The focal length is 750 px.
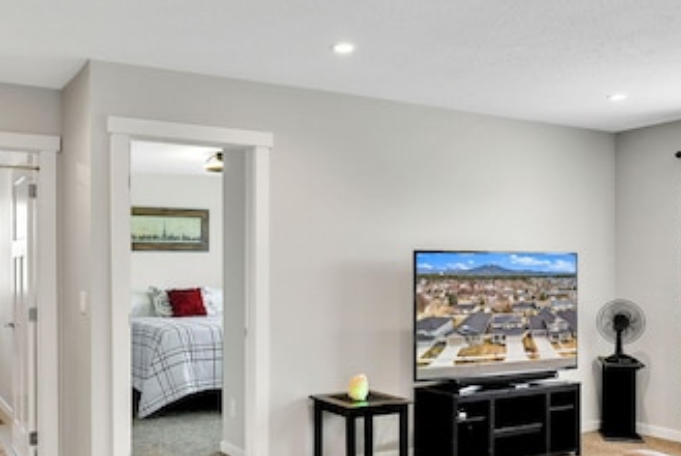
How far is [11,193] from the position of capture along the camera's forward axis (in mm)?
5453

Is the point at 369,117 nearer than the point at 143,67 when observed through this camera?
No

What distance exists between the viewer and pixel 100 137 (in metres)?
4.05

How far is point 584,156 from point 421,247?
1843mm

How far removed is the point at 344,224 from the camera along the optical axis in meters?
4.91

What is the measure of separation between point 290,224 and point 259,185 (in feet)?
1.07

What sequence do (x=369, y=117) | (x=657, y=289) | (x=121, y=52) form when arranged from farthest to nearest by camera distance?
(x=657, y=289), (x=369, y=117), (x=121, y=52)

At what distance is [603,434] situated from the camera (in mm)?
5963

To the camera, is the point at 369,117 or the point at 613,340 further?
the point at 613,340

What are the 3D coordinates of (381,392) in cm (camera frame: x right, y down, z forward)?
(27, 110, 495)

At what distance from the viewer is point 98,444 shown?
393cm

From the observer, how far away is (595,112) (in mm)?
5623

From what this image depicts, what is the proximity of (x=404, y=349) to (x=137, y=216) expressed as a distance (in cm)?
439

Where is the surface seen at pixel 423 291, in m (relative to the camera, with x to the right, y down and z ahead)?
(0.53, 0.42, 4.89)

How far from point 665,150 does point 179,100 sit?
3.81 metres

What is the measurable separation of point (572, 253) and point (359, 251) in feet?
5.72

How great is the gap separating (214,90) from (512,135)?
2.43 meters

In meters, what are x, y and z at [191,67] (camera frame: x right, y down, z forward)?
(-0.85, -0.90, 4.27)

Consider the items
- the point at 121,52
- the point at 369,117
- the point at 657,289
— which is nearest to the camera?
the point at 121,52

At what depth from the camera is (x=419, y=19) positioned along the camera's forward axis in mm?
3560

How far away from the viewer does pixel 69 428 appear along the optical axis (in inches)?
174

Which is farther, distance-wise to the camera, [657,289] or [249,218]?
[657,289]

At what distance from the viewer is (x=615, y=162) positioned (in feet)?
20.9
